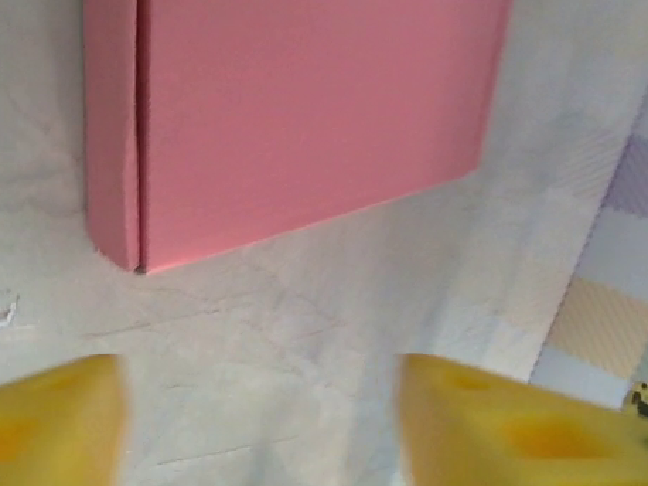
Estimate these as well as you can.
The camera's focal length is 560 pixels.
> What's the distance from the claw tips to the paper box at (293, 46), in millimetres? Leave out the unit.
113
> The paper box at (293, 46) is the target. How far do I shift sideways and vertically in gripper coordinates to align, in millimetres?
right by 11 / up by 32
